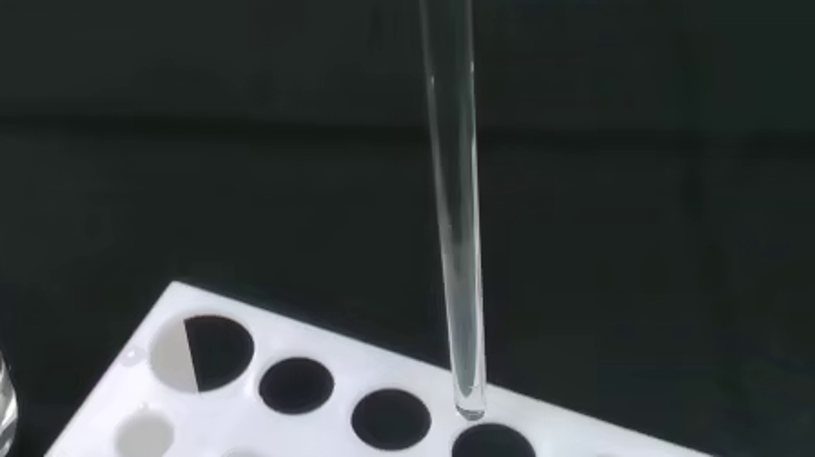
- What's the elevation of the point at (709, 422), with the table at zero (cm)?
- about 0.0cm
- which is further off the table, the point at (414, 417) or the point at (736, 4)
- the point at (414, 417)
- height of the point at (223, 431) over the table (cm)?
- about 8.9cm
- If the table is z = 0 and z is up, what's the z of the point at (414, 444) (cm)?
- about 9.0cm
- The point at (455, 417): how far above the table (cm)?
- about 9.0cm
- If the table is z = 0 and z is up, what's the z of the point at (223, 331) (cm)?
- about 8.2cm
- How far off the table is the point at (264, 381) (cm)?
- about 8.8cm
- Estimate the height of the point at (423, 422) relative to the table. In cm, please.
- about 8.6cm
